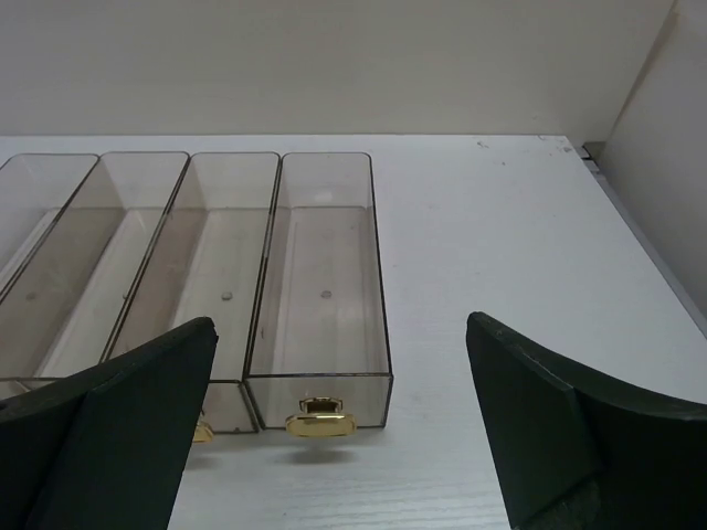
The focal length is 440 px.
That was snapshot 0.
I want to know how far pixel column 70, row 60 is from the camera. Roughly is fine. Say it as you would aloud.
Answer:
four hundred forty-five millimetres
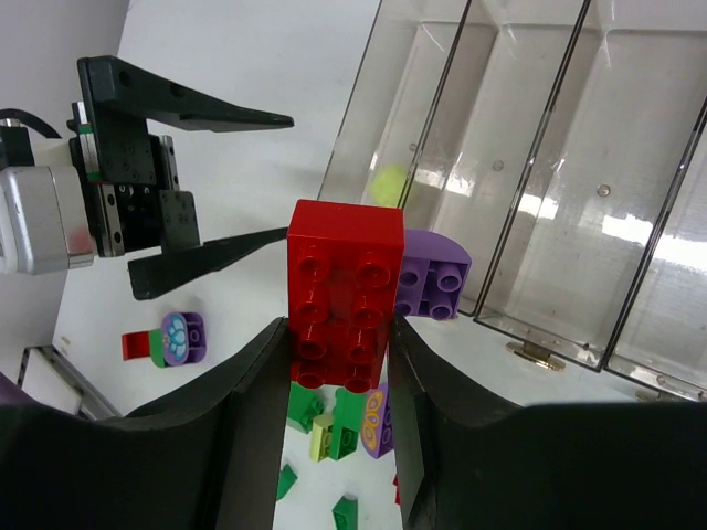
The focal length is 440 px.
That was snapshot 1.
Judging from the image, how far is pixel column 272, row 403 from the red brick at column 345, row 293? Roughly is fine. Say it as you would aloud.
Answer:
thirty-seven millimetres
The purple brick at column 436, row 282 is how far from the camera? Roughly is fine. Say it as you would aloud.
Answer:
one hundred fifty-two millimetres
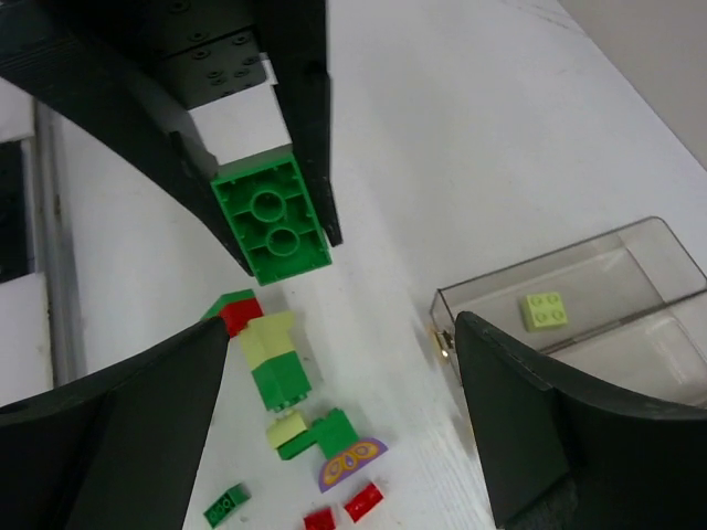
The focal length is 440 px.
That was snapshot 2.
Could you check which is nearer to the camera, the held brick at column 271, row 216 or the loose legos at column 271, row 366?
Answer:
the held brick
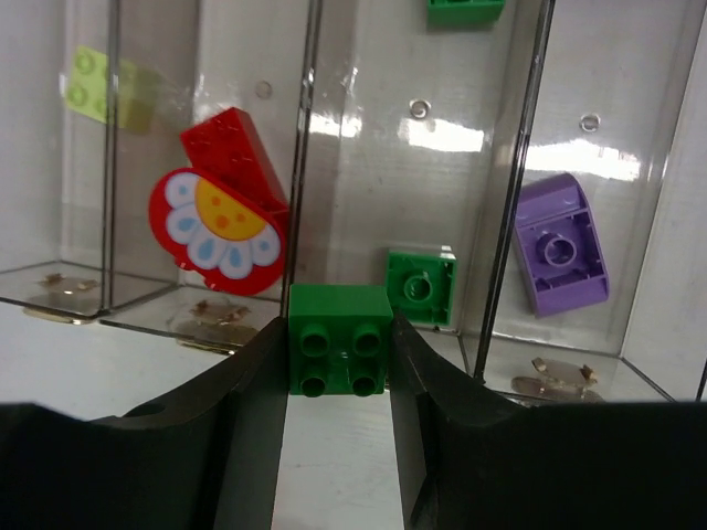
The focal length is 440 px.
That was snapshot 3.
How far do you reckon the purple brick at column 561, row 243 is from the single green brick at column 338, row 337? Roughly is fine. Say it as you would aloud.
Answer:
one hundred seventeen millimetres
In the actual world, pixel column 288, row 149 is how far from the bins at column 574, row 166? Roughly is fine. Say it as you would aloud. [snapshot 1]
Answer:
two hundred eighty-five millimetres
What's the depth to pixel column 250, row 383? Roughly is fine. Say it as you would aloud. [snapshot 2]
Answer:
four hundred thirteen millimetres
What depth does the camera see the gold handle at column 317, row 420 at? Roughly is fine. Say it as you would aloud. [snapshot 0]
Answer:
two hundred forty millimetres
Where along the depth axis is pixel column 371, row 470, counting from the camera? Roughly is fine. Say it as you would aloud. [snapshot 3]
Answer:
two hundred forty-nine millimetres
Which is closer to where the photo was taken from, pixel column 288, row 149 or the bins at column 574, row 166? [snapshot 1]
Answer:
the bins at column 574, row 166
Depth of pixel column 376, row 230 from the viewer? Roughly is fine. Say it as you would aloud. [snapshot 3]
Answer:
two hundred twenty-five millimetres
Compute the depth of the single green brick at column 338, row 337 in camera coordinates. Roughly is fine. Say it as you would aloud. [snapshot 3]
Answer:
one hundred thirty-four millimetres
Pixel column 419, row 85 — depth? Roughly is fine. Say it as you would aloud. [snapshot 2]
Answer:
five hundred fifty-eight millimetres
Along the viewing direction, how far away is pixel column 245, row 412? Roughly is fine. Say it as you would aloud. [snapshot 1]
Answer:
eighty-three millimetres
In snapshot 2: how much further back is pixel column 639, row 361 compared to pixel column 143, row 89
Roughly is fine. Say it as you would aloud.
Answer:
two hundred sixty-nine millimetres
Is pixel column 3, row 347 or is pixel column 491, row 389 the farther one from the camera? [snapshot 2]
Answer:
pixel column 3, row 347
